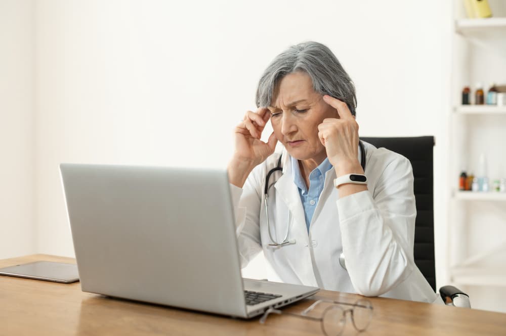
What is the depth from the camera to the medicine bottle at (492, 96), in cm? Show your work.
Edges: (493, 84), (491, 105)
Physical span across the view ≈ 9.9 cm
Span in the image = sqrt((493 - 491)^2 + (105 - 84)^2) = 21 px
Focal length ≈ 550 px
Distance from the camera = focal length * physical span / span in the image = 550 * 9.9 / 21 = 259.3 cm
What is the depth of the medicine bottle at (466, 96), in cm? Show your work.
Edges: (466, 86), (465, 105)
Physical span across the view ≈ 9.2 cm
Span in the image = sqrt((466 - 465)^2 + (105 - 86)^2) = 19 px
Distance from the camera = focal length * physical span / span in the image = 550 * 9.2 / 19 = 266.3 cm
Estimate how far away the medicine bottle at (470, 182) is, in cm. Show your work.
Edges: (471, 173), (467, 190)
Physical span across the view ≈ 8.6 cm
Span in the image = sqrt((471 - 467)^2 + (190 - 173)^2) = 17 px
Distance from the camera = focal length * physical span / span in the image = 550 * 8.6 / 17 = 278.2 cm
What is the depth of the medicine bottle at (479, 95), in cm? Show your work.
Edges: (479, 83), (479, 105)
Physical span across the view ≈ 10.3 cm
Span in the image = 105 - 83 = 22 px
Distance from the camera = focal length * physical span / span in the image = 550 * 10.3 / 22 = 257.5 cm
